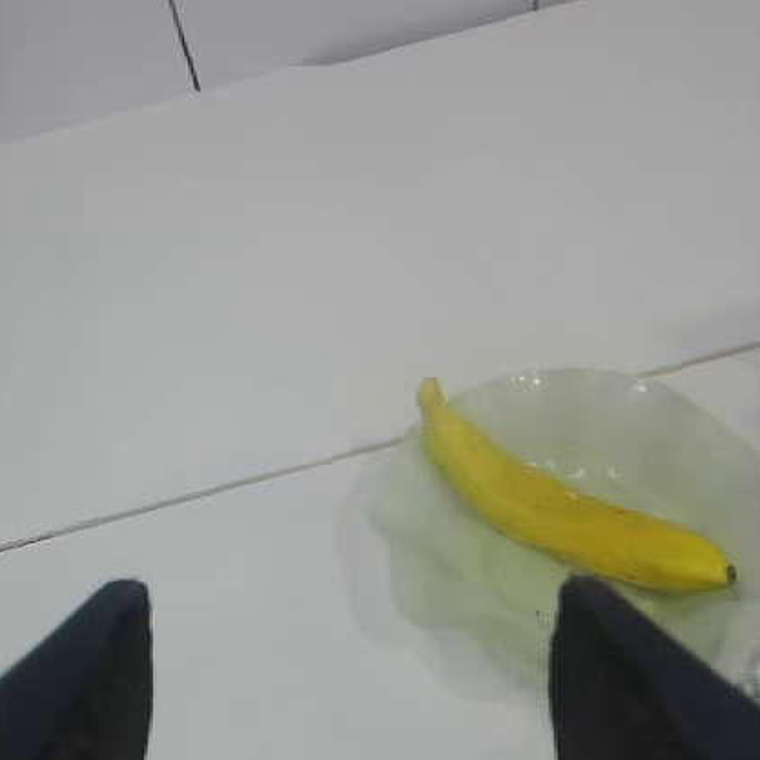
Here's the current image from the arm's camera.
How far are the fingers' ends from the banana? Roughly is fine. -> 41cm
